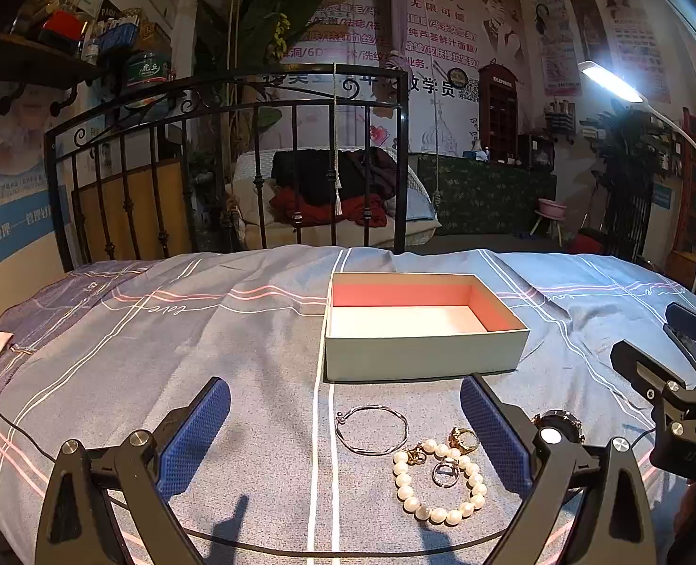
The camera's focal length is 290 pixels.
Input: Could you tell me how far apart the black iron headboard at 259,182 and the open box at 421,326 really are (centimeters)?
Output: 67.8
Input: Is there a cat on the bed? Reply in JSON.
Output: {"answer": "no"}
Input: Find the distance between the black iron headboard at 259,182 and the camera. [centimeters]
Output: 80.2
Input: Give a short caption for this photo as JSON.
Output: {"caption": "Jewelry and an empty box on a bed in front of a robot gripper"}
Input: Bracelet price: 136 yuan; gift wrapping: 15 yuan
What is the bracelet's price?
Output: The bracelet's price is 136 yuan.
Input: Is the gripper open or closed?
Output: The gripper is open.
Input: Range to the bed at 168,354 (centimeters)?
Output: 27.0
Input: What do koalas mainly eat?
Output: Eucalyptus leaves
